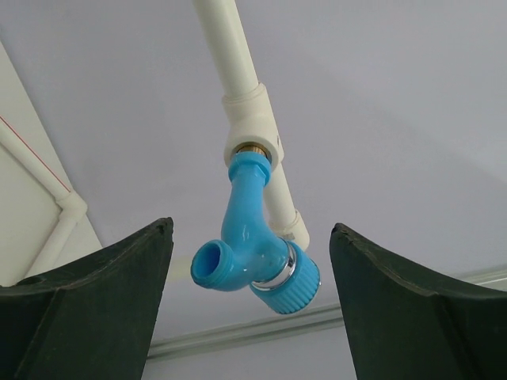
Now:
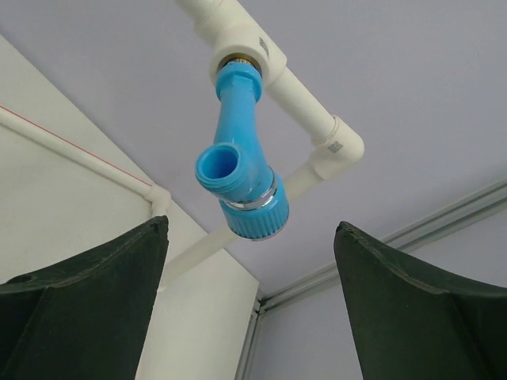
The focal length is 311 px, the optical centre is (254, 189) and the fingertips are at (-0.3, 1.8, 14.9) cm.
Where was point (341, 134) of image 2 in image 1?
[297, 228]
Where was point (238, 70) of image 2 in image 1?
[259, 161]
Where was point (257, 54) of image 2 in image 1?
[274, 151]
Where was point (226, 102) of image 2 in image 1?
[243, 187]
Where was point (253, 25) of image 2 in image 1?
[274, 123]
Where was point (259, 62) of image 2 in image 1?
[272, 158]
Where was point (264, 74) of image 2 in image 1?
[272, 168]
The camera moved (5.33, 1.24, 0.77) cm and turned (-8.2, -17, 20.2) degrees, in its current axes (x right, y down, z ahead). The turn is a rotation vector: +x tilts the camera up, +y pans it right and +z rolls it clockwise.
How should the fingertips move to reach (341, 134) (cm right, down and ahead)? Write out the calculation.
In image 1: (297, 228)
Lens distortion: small
Corrected for the turn = (297, 228) rotated by (8.2, 17, -20.2) degrees = (400, 149)
Disparity in x = 400 - 341 = 59 px
Pixels from centre = 400 - 254 = 146 px
Depth = (focal length * move right - pixels from centre * move ahead) / disparity = (311 * 5.33 - 146 * 0.77) / 59 = (1657.63 - 112.42) / 59 = 1545.21 / 59 = 26.2 cm
Right of the camera = (x - centre x) * depth / focal length = (341 - 254) * 26.2 / 311 = 7.3 cm
Down from the camera = (y - centre y) * depth / focal length = (134 - 189) * 26.2 / 311 = -4.6 cm
Offset = (right, down, depth) - fingertips = (7.3, -4.6, 26.2) - (-0.3, 1.8, 14.9) = (7.6, -6.4, 11.3) cm
Between the fingers? no
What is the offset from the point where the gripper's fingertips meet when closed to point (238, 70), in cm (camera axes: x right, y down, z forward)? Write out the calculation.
In image 1: (259, 161)
Lens distortion: small
Corrected for the turn = (259, 161) rotated by (8.2, 17, -20.2) degrees = (335, 97)
Disparity in x = 335 - 238 = 97 px
Pixels from centre = 335 - 254 = 81 px
Depth = (focal length * move right - pixels from centre * move ahead) / disparity = (311 * 5.33 - 81 * 0.77) / 97 = (1657.63 - 62.37) / 97 = 1595.26 / 97 = 16.4 cm
Right of the camera = (x - centre x) * depth / focal length = (238 - 254) * 16.4 / 311 = -0.8 cm
Down from the camera = (y - centre y) * depth / focal length = (70 - 189) * 16.4 / 311 = -6.3 cm
Offset = (right, down, depth) - fingertips = (-0.8, -6.3, 16.4) - (-0.3, 1.8, 14.9) = (-0.5, -8.1, 1.5) cm
Between the fingers? no
